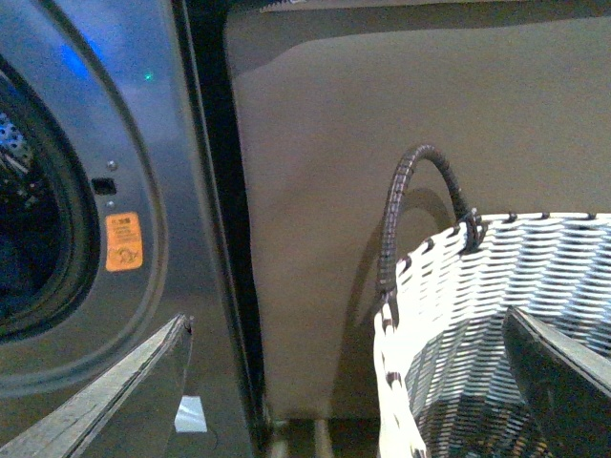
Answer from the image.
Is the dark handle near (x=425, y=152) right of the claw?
yes
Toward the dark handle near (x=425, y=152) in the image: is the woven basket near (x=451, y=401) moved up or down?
up
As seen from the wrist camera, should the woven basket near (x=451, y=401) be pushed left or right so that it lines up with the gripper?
left
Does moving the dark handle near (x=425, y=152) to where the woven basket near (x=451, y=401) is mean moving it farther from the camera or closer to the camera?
farther
